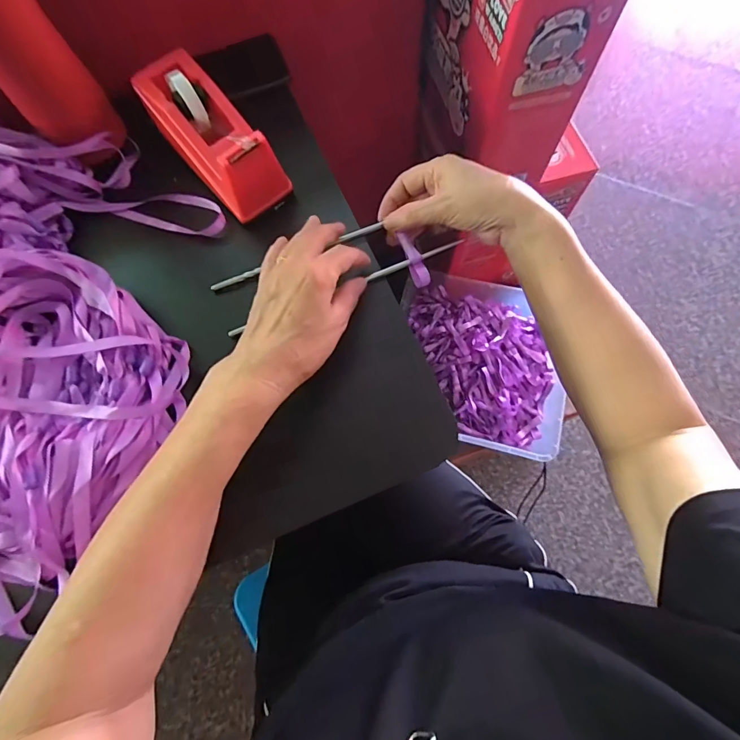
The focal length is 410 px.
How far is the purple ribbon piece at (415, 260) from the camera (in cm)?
37.9
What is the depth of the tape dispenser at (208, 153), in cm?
37.9
